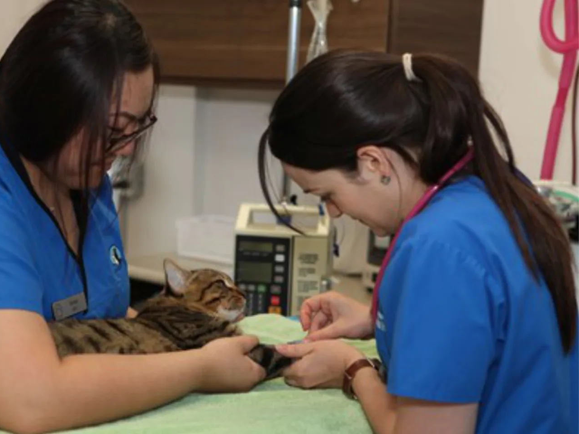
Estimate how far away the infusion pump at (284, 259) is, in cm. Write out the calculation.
Edge pixels: (285, 203), (285, 315)
Actual size: about 28.9 cm
Size in pixels = 315 - 203 = 112 px
Focal length: about 790 px
Distance from the camera = focal length * actual size / size in pixels = 790 * 28.9 / 112 = 203.8 cm
